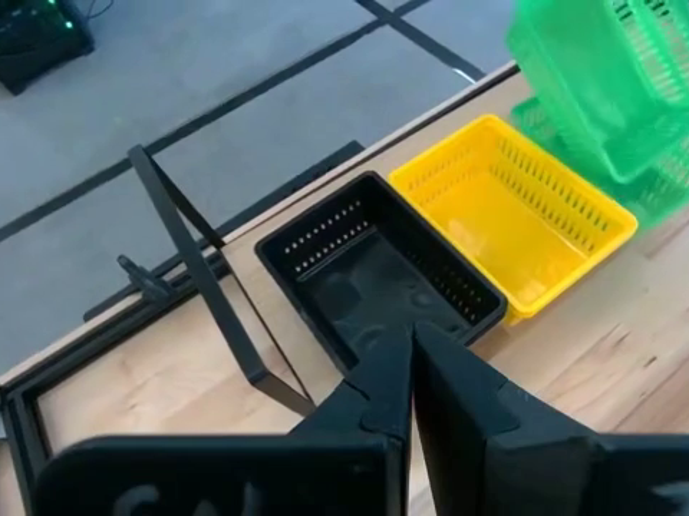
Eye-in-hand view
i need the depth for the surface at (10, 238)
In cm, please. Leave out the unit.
177.4
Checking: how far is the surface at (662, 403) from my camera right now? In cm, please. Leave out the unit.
35.0
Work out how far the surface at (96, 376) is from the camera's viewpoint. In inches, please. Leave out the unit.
17.5
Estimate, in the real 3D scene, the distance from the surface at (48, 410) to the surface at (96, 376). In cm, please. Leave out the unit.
5.0
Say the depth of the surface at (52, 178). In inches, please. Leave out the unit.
75.6
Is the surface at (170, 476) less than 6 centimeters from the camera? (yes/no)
Yes.
